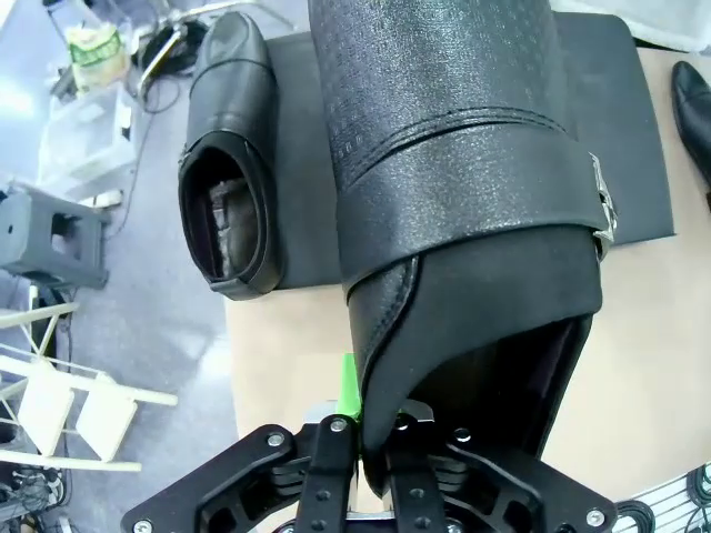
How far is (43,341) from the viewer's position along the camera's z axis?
1.305 metres

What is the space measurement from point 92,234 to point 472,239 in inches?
68.10

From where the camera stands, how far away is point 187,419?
51.77 inches

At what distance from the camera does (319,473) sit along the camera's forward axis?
0.285 feet

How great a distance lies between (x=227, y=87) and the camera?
0.304 metres

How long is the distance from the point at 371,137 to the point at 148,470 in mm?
1689

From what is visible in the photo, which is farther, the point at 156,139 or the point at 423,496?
the point at 156,139

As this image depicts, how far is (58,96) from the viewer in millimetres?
1507

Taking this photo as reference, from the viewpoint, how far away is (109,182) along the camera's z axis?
1.512 metres

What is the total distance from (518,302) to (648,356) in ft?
1.424

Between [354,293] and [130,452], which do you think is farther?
[130,452]

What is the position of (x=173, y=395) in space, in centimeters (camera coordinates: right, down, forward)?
(-67.1, 46.2, 133.3)

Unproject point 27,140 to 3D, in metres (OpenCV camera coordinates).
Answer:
(-1.802, -0.717, 1.583)

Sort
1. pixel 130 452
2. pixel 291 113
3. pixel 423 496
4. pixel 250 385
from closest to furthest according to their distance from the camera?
pixel 423 496
pixel 291 113
pixel 250 385
pixel 130 452

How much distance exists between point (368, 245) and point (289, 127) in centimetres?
30.7

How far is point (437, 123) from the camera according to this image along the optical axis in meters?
0.082

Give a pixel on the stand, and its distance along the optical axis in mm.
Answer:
(639, 167), 328 mm

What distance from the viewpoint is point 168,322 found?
1376 millimetres
